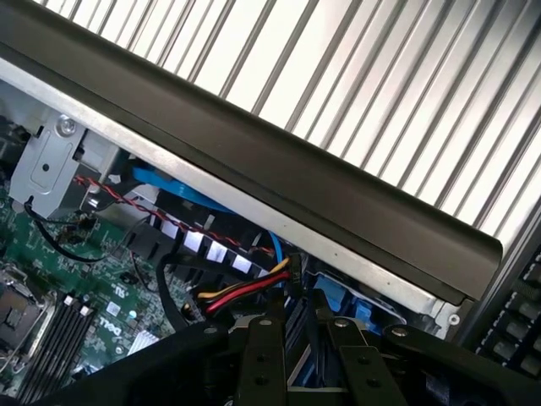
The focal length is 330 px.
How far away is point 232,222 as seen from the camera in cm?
23.5

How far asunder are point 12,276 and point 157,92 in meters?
0.309

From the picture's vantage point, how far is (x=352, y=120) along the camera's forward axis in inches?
13.14

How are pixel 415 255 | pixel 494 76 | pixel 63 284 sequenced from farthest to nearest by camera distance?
pixel 63 284
pixel 494 76
pixel 415 255

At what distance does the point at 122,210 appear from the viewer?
35.5 cm

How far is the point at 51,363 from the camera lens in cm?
35.4

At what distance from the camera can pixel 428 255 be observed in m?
0.155

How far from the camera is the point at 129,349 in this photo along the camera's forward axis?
1.100 feet

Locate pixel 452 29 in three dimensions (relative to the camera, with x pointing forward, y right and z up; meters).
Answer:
(0.320, 0.178, 0.173)

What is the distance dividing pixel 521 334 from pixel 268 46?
35.2cm

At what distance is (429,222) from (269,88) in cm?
24.2

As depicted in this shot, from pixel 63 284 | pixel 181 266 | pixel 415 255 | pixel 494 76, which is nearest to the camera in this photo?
pixel 415 255

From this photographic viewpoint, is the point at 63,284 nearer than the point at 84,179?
No

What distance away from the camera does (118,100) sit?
178 millimetres

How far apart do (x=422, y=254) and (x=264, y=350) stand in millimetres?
102

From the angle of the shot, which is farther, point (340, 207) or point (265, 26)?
point (265, 26)

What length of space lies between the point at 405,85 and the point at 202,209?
0.782ft

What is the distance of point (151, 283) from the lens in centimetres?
34.0

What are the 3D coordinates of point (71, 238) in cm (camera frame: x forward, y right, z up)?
(34.6, -20.8, -3.4)

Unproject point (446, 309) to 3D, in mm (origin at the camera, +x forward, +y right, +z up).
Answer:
(155, 83, -48)

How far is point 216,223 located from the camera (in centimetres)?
23.8

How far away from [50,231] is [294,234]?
313mm

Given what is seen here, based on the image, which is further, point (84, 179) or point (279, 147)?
point (84, 179)
